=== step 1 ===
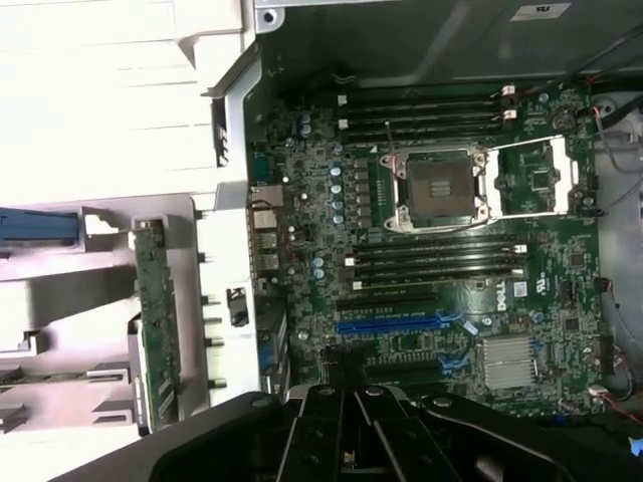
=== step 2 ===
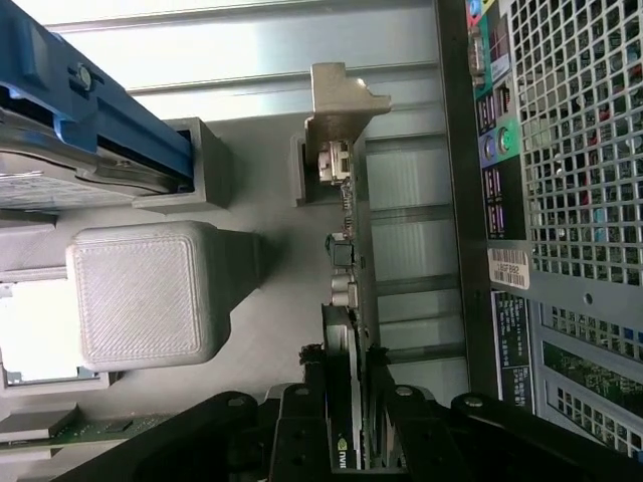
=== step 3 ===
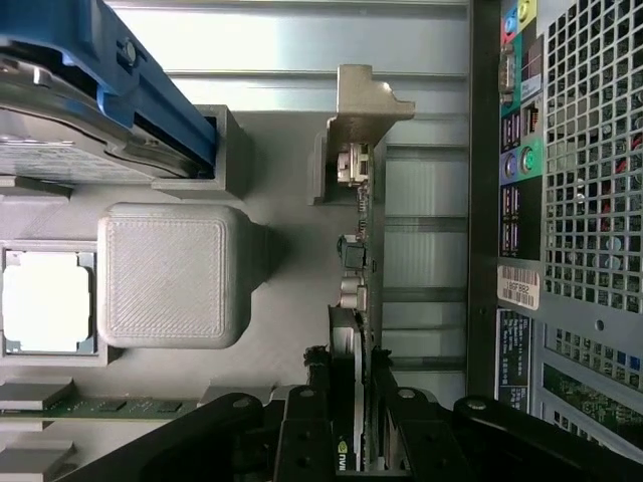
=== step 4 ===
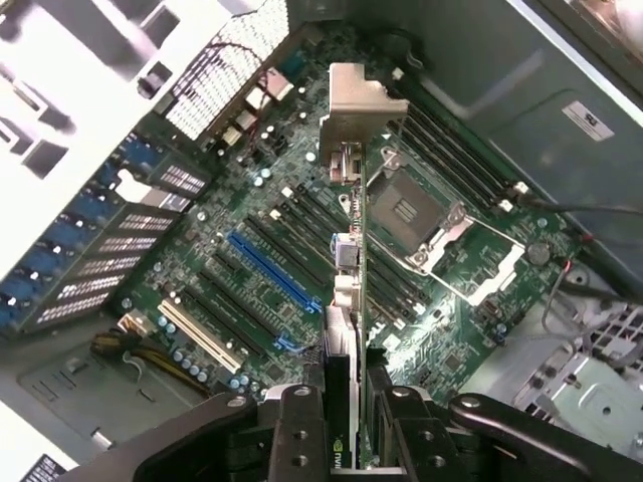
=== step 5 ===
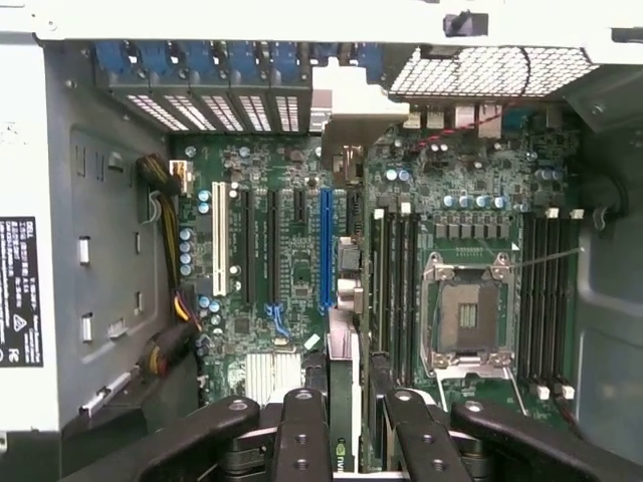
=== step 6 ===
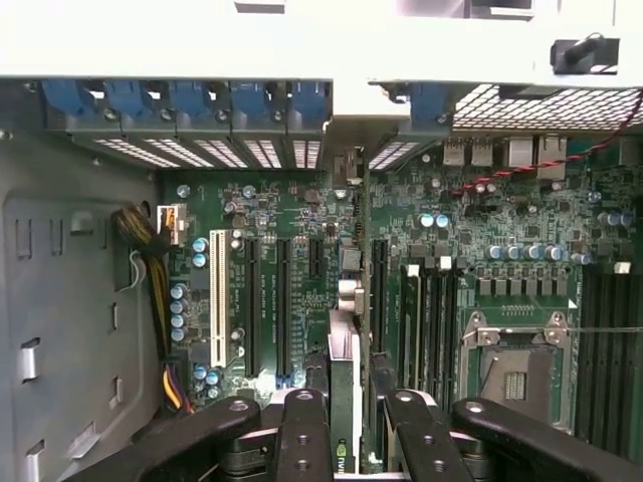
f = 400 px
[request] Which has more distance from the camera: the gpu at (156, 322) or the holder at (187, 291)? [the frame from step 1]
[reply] the holder
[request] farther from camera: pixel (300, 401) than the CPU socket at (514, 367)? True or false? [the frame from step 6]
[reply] false
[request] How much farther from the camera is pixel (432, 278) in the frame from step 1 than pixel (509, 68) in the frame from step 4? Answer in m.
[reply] 0.095 meters
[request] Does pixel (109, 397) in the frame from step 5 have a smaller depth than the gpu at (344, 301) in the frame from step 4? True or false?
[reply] false
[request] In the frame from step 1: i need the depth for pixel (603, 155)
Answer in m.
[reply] approx. 0.355 meters
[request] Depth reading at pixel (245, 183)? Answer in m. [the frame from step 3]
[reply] approx. 0.209 meters
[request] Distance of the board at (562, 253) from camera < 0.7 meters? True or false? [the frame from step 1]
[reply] true
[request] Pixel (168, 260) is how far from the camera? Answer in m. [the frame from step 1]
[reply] approx. 0.361 meters
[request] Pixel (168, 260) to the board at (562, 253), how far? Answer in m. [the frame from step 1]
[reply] approx. 0.358 meters
